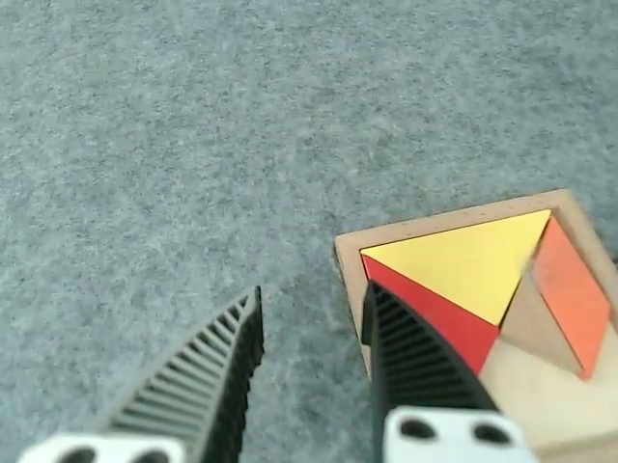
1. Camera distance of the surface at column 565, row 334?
17.2cm
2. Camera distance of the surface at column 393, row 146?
22.0cm
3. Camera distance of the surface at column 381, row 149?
22.0cm
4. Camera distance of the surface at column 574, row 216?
19.1cm
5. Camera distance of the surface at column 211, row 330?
10.5cm
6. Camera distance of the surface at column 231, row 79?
24.8cm
